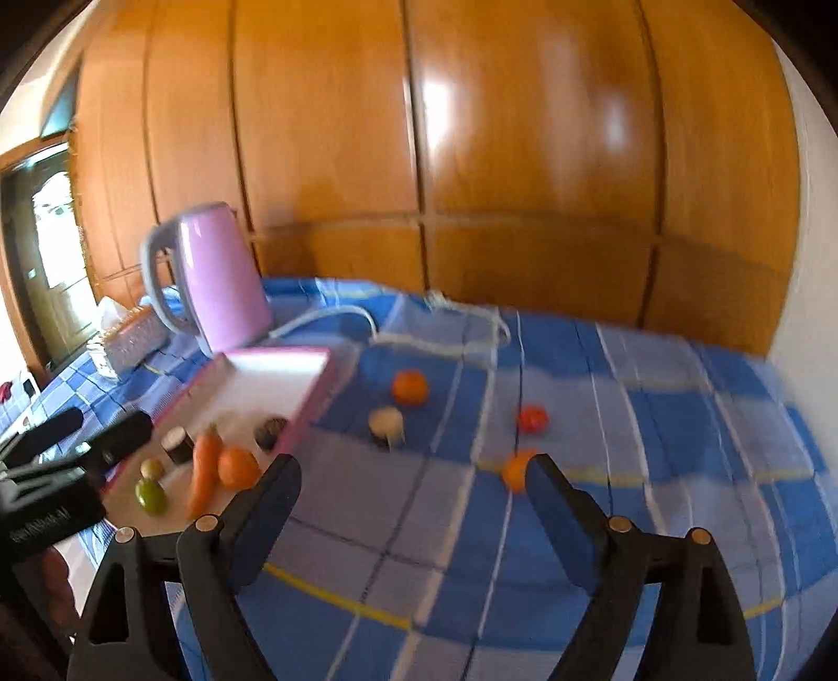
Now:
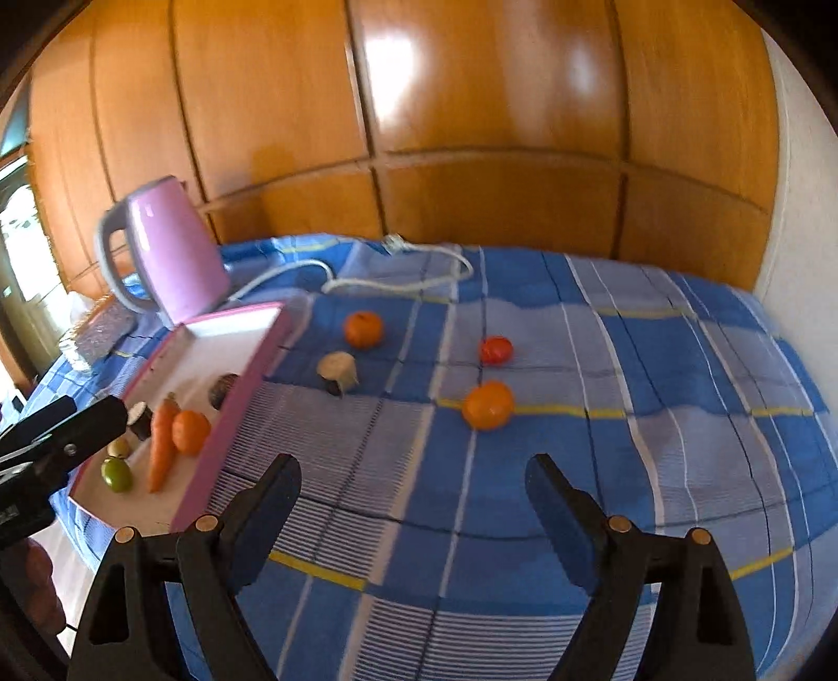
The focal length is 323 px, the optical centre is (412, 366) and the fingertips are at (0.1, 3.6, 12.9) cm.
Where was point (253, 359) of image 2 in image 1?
[302, 404]
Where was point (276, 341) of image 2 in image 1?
[323, 388]
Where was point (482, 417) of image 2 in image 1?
[518, 480]
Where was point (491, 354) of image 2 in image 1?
[527, 423]
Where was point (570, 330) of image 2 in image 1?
[598, 402]
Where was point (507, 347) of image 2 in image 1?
[541, 417]
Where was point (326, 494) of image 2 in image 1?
[375, 543]
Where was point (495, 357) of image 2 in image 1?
[530, 426]
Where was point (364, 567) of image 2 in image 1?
[410, 609]
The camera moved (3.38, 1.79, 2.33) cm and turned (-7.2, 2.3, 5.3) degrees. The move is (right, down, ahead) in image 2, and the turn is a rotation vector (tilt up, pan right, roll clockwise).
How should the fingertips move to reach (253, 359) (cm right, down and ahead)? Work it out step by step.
In image 1: (302, 404)
Lens distortion: too large to triangulate
Depth by eye ≈ 28.1 cm
Right of the camera ≈ -15.1 cm
Down from the camera ≈ -0.7 cm
Offset = (right, down, depth) − fingertips = (-15.1, -0.7, 28.1) − (0.1, 3.6, 12.9) = (-15.2, -4.3, 15.2) cm
Between the fingers? no
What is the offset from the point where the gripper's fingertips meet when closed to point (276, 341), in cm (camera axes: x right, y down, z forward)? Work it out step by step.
In image 1: (323, 388)
Lens distortion: too large to triangulate
Depth by eye ≈ 33.2 cm
Right of the camera ≈ -14.9 cm
Down from the camera ≈ -2.7 cm
Offset = (right, down, depth) − fingertips = (-14.9, -2.7, 33.2) − (0.1, 3.6, 12.9) = (-15.0, -6.3, 20.3) cm
Between the fingers? no
